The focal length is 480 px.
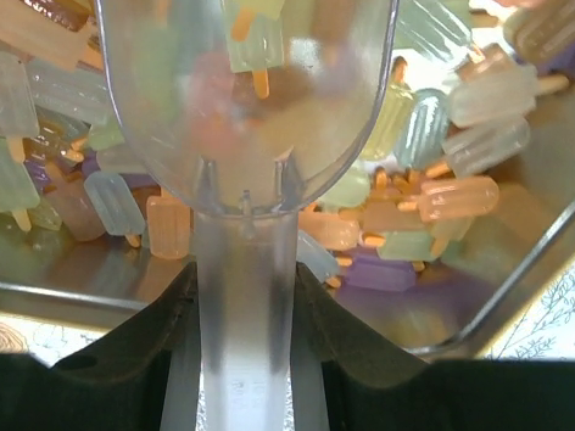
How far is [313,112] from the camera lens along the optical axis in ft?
0.316

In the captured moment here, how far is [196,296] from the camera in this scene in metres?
0.111

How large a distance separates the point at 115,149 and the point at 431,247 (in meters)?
0.125

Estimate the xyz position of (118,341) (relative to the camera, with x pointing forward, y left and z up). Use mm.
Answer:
(80, 29, -21)

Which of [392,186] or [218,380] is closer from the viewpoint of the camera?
[218,380]

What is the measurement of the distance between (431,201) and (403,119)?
0.110ft

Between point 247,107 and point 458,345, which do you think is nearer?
point 247,107

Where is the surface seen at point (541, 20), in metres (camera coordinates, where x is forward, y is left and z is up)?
(0.139, -0.072, 0.056)

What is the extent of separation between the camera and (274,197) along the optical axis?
0.102m

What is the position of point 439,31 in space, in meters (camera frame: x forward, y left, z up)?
(0.140, -0.044, 0.054)

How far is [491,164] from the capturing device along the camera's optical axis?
16.9cm

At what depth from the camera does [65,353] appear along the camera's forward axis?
24.4 cm

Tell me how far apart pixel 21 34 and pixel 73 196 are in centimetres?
5.8

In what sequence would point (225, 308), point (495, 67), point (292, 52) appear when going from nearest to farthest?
point (292, 52) < point (225, 308) < point (495, 67)

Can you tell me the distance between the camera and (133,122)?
93 millimetres

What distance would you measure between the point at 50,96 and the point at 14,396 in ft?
0.416

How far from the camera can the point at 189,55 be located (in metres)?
0.086

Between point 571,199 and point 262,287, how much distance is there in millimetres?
96

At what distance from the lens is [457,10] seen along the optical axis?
0.137 m

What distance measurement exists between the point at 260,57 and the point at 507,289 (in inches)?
4.68

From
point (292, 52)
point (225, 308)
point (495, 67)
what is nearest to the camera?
point (292, 52)

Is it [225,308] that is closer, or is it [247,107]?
[247,107]

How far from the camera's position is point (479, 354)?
165 millimetres
